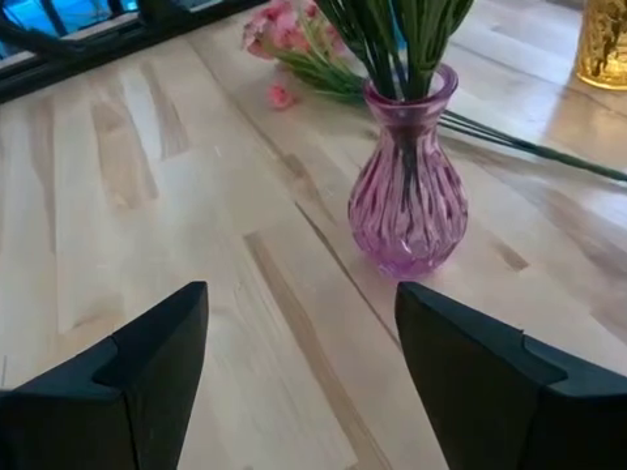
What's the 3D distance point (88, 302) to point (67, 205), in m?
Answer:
Estimated: 0.119 meters.
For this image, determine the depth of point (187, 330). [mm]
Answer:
It's 83 millimeters away.
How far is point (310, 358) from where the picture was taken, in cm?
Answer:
Approximately 22.3 centimeters.
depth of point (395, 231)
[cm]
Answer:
That's 20.8 centimeters.
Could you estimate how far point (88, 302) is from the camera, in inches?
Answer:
About 10.5 inches from the camera.
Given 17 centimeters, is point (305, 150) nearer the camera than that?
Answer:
nope
